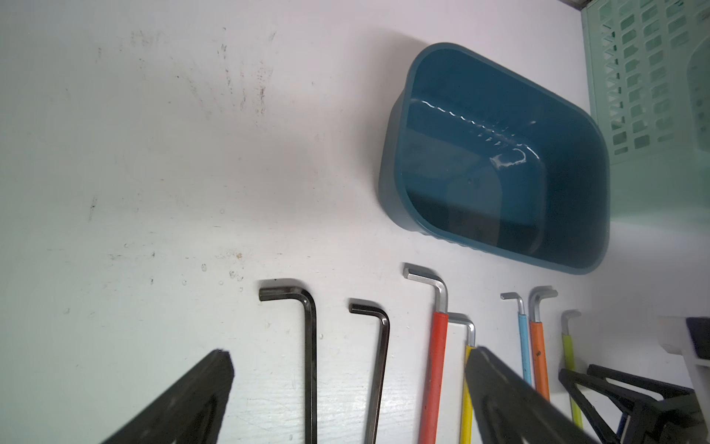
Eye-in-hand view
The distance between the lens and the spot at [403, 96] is 8.0 inches.
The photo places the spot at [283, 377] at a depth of 8.3 inches.
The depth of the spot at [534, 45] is 14.1 inches.
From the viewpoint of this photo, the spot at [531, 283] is 11.8 inches away.
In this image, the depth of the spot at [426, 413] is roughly 9.3 inches.
